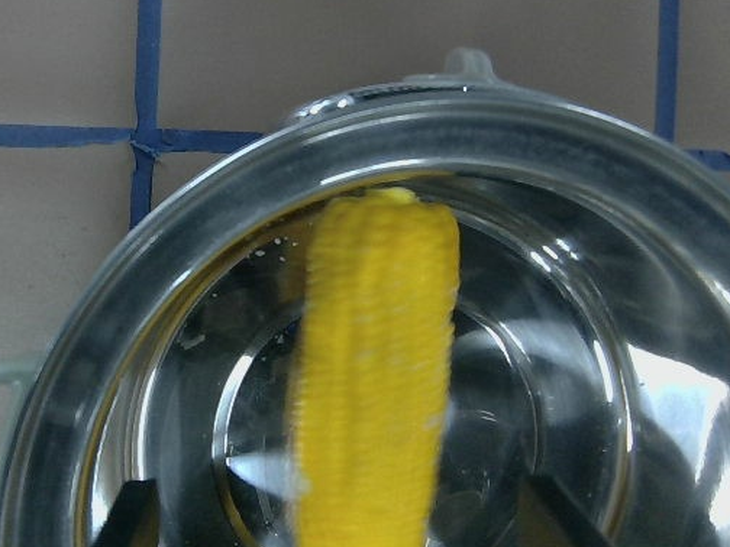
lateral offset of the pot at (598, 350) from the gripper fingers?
108 mm to the right.
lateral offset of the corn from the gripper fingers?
14 mm to the right.
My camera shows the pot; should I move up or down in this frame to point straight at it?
Up.
